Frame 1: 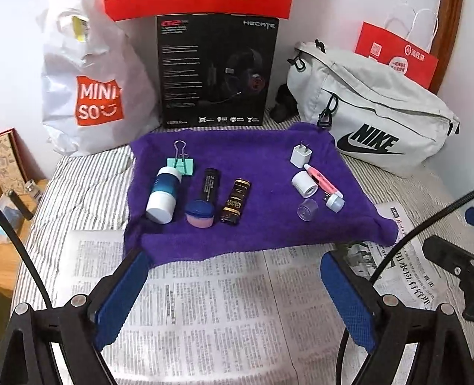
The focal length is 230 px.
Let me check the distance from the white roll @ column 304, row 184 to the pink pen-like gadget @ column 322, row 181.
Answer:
47 mm
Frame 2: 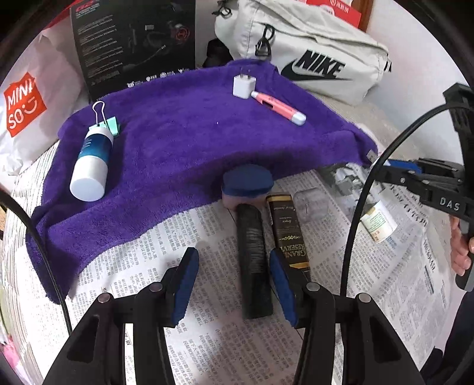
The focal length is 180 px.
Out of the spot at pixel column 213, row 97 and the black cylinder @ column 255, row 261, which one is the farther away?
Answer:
The spot at pixel column 213, row 97
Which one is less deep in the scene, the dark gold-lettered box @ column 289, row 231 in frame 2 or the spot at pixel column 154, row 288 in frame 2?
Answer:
The spot at pixel column 154, row 288 in frame 2
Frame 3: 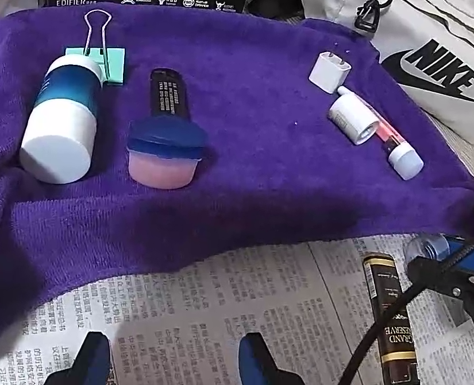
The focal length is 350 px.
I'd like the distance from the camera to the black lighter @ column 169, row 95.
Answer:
214 mm
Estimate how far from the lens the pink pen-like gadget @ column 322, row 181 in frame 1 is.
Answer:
351 mm
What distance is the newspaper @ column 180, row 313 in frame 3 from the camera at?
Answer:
145 mm
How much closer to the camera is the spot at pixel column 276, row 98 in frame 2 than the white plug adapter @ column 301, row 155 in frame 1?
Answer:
133 mm
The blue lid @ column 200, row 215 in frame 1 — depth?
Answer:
269 mm
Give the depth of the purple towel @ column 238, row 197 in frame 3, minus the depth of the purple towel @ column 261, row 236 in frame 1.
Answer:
-109 mm
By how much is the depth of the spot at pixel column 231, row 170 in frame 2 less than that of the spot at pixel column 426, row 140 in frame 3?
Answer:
158 mm
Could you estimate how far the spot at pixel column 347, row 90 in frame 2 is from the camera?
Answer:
253 mm
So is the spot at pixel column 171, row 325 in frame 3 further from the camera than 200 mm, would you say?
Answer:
No
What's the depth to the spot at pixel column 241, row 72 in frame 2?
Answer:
237 mm
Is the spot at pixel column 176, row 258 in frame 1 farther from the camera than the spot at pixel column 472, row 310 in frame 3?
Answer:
Yes
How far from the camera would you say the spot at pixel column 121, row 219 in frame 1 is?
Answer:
292 mm
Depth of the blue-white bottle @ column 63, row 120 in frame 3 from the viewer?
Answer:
145 mm
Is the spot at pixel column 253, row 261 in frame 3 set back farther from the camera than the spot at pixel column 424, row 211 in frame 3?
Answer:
No
